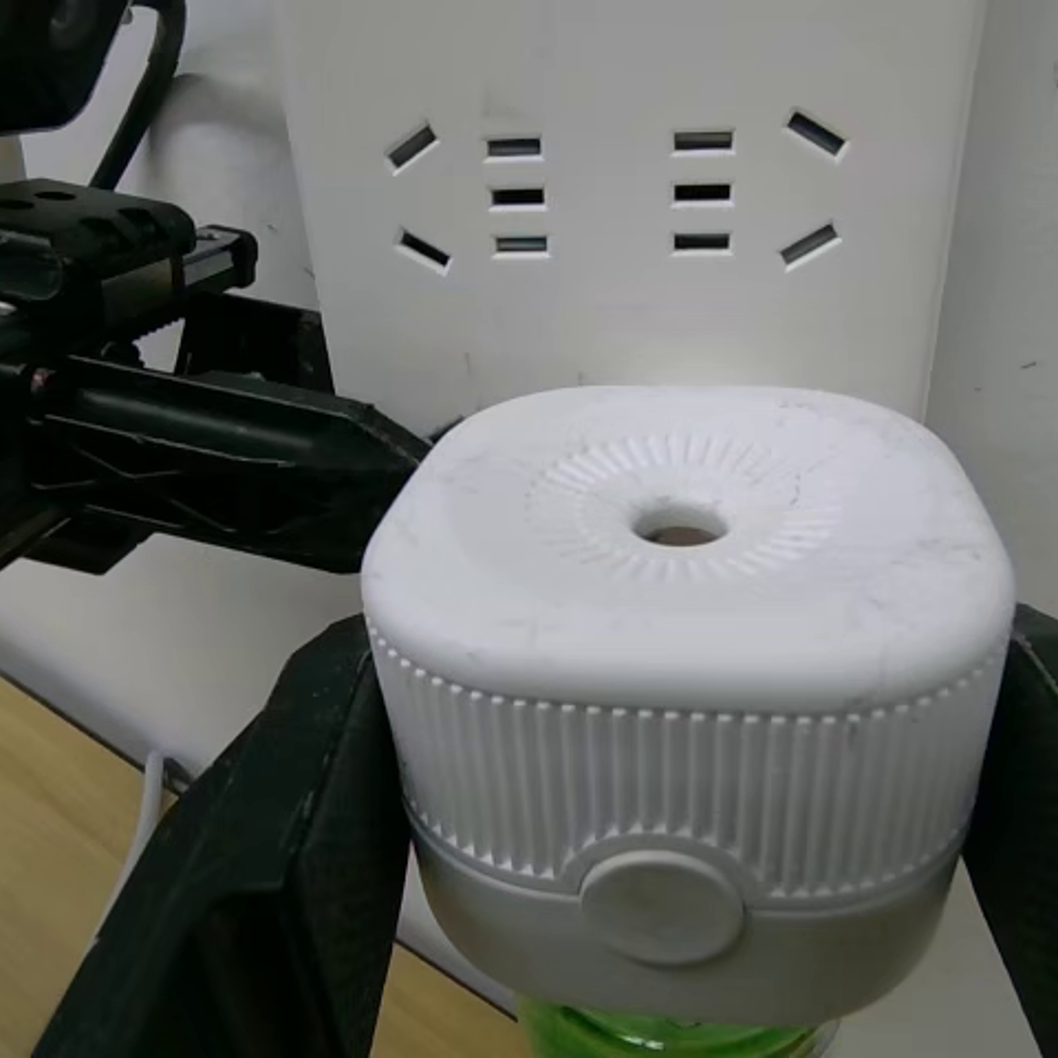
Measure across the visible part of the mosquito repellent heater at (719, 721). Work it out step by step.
Physical span ~ 4.9 cm
Edge pixels: (391, 721), (990, 721)
Apparent span = 990 - 391 = 599 px
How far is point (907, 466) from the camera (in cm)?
8.6
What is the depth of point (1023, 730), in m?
0.075
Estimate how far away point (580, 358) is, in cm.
11.8
